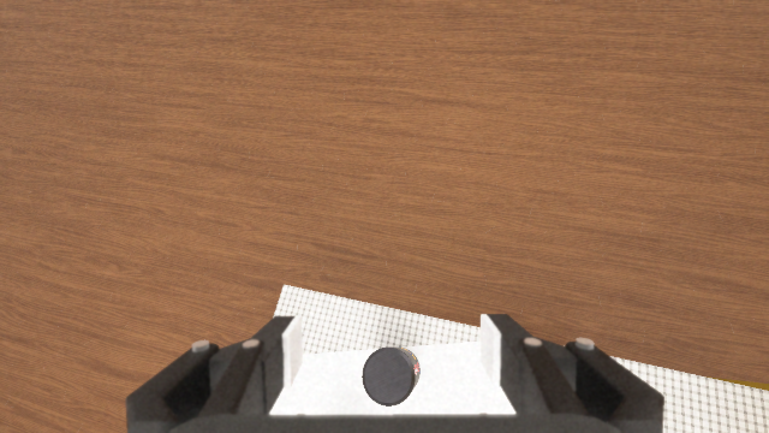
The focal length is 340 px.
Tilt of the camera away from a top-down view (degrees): 23
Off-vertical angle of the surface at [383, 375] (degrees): 90
